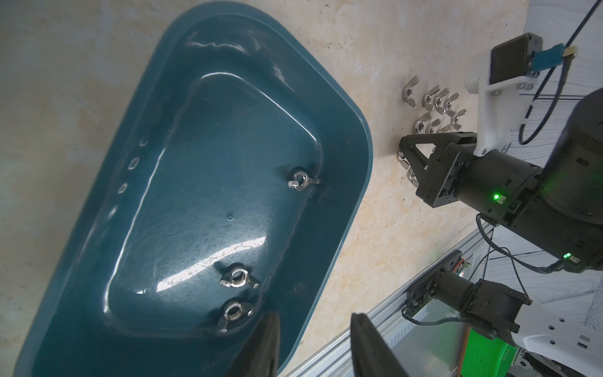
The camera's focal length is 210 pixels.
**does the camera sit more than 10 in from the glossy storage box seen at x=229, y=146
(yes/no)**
No.

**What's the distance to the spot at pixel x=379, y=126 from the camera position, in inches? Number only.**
10.7

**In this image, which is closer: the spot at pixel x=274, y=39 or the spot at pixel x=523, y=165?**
spot at pixel x=274, y=39

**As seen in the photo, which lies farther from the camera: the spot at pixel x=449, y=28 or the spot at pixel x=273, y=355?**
spot at pixel x=449, y=28

